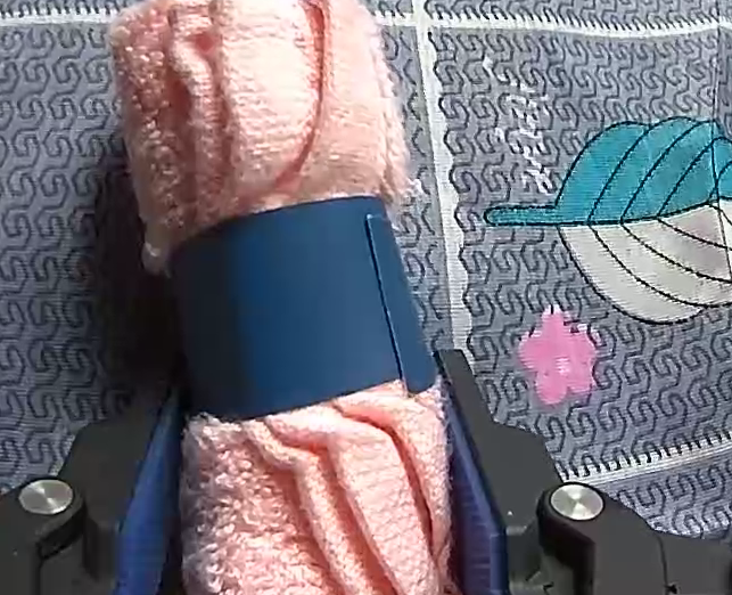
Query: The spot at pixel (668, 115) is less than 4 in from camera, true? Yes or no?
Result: no
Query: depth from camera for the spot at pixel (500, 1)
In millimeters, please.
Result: approximately 160 mm
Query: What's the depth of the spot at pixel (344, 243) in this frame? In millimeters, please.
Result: approximately 98 mm
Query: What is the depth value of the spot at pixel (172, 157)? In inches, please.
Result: approximately 3.9 in
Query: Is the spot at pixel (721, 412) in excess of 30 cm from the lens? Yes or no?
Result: no
